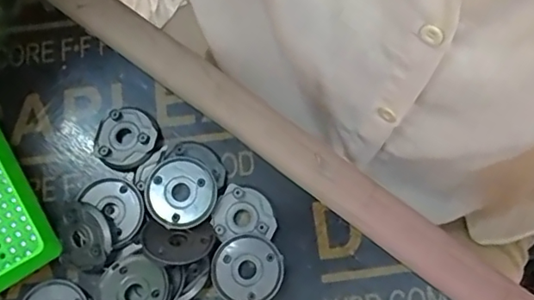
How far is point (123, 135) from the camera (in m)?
0.338
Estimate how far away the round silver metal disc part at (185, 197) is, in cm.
32.0
